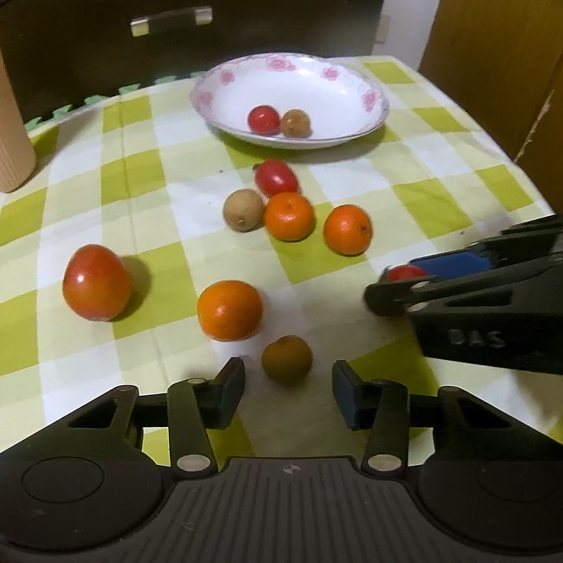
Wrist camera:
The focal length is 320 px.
<question>After releasing the brown round fruit at (242, 210), which way in the camera image should the wrist move to get to the small red tomato at (98, 282), left or right?
[1] right
[2] left</question>
<answer>2</answer>
<question>To push the brown round fruit at (242, 210) toward the small red tomato at (98, 282), should I put my hand on the right or left side of the brown round fruit at (242, 210), as seen from the camera?
[1] left
[2] right</question>
<answer>2</answer>
